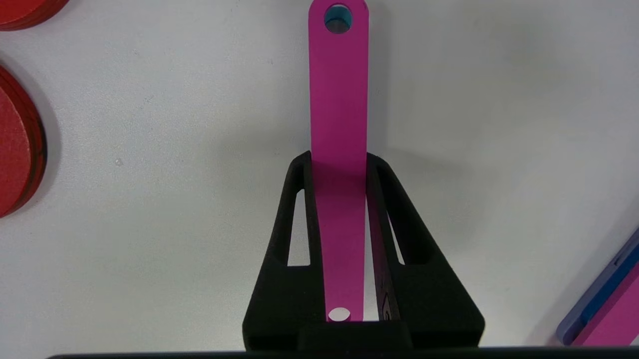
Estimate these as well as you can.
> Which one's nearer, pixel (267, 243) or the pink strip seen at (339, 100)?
the pink strip seen at (339, 100)
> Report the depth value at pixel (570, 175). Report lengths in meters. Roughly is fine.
0.13 metres
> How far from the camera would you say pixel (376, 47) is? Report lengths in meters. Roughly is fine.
0.12 metres
